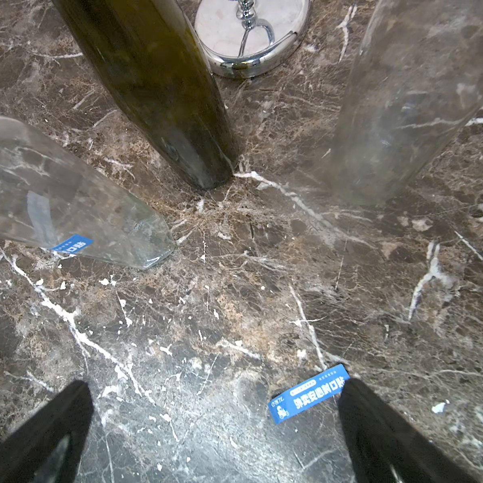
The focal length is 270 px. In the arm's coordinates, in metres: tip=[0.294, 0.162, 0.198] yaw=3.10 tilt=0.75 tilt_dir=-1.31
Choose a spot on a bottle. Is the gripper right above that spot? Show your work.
Bottle: at (137, 39)
Where the gripper would land: (267, 341)
Gap right in the picture ≈ -0.047 m
Gap up in the picture ≈ 0.162 m
Picture right, in the arm's axes = (cos(yaw), sin(yaw)) = (cos(3.10), sin(3.10)) = (-0.999, 0.042)
Picture up, in the arm's axes = (-sin(yaw), cos(yaw)) = (-0.042, -0.999)
Move = gap right × picture right + gap up × picture up = -0.047 × (-0.999, 0.042) + 0.162 × (-0.042, -0.999) = (0.040, -0.164) m
Goal = tip + move = (0.294, 0.162) + (0.040, -0.164) = (0.334, -0.002) m
Distance to move = √(0.040² + (-0.164)²) = 0.169 m
Lined up (within 0.02 m)? 0.169 ≥ 0.02, so no
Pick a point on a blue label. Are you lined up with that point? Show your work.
Blue label: at (322, 386)
Where the gripper would land: (267, 341)
Gap right in the picture ≈ 0.049 m
Gap up in the picture ≈ -0.036 m
Picture right, in the arm's axes = (cos(yaw), sin(yaw)) = (cos(3.10), sin(3.10)) = (-0.999, 0.042)
Picture up, in the arm's axes = (-sin(yaw), cos(yaw)) = (-0.042, -0.999)
Move = gap right × picture right + gap up × picture up = 0.049 × (-0.999, 0.042) + (-0.036) × (-0.042, -0.999) = (-0.047, 0.038) m
Goal = tip + move = (0.294, 0.162) + (-0.047, 0.038) = (0.247, 0.200) m
Distance to move = √((-0.047)² + 0.038²) = 0.060 m
Lined up (within 0.02 m)? 0.060 ≥ 0.02, so no
